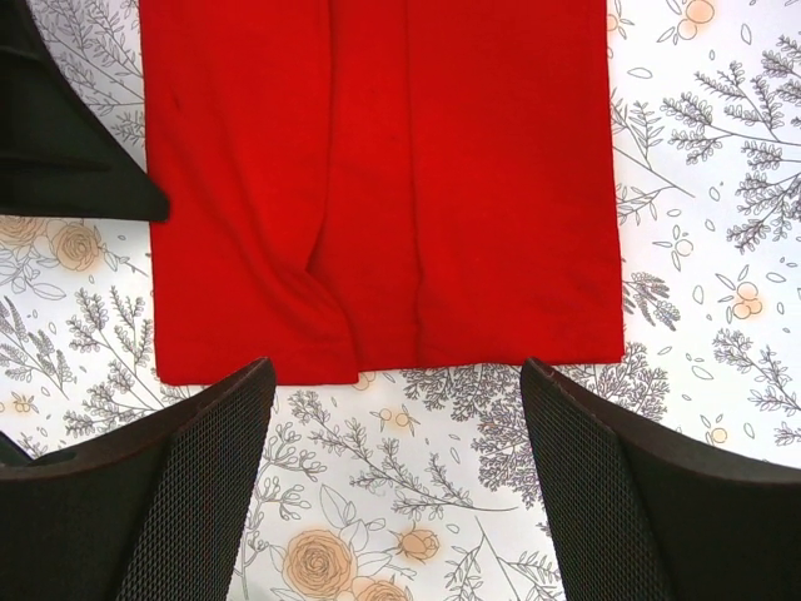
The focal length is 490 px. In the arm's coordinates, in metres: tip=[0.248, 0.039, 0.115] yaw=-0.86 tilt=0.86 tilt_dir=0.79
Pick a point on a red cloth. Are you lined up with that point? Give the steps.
Red cloth: pixel (384, 172)
Spot straight below the gripper: (418, 341)
Gap right in the image ≈ -0.017 m
Gap up in the image ≈ 0.086 m
Image right, in the arm's axes = (cos(yaw), sin(yaw)) = (cos(-0.86), sin(-0.86)) = (0.652, -0.758)
Image up, in the arm's axes = (-sin(yaw), cos(yaw)) = (0.758, 0.652)
Move = gap right × image right + gap up × image up = -0.017 × (0.652, -0.758) + 0.086 × (0.758, 0.652) = (0.054, 0.069) m
Target = tip + move = (0.248, 0.039) + (0.054, 0.069) = (0.302, 0.108) m
Distance to move = √(0.054² + 0.069²) = 0.088 m
Lined up (within 0.02 m)? 0.088 ≥ 0.02, so no
